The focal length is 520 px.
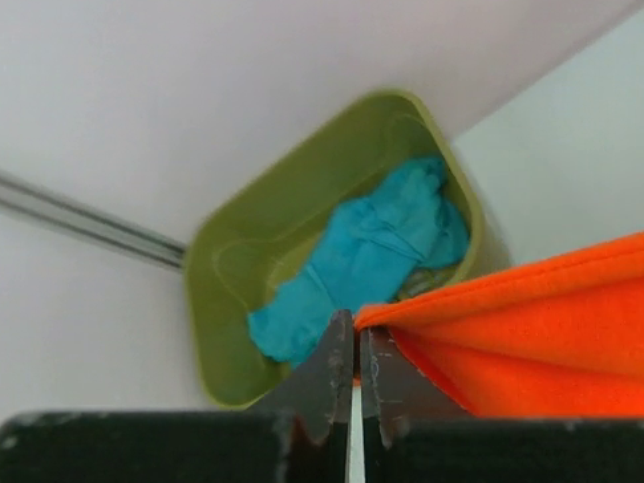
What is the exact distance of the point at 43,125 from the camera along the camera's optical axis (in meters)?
0.510

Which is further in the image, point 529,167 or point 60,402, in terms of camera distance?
point 529,167

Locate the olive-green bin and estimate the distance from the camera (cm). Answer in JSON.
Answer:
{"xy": [233, 276], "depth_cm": 72.1}

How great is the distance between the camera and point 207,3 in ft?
1.507

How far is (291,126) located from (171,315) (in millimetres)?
281

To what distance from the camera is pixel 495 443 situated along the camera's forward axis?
30mm

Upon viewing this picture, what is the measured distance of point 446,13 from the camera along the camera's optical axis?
53.1 cm

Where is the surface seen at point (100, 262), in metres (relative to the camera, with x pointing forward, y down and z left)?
(0.616, 0.024, 0.259)

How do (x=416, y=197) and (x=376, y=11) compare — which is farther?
(x=416, y=197)

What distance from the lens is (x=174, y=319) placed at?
65.9 centimetres

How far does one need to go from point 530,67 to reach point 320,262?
0.369 m

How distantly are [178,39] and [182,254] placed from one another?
12.42 inches

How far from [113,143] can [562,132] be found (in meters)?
0.510

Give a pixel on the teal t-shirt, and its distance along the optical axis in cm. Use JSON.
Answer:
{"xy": [360, 256], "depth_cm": 66.3}

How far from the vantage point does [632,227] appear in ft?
1.689

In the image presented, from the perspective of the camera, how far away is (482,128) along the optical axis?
671 millimetres

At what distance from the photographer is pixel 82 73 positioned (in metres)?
0.480

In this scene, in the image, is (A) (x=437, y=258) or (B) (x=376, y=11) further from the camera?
(A) (x=437, y=258)

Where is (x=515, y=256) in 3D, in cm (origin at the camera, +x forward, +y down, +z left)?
(58.4, 1.8, -22.8)
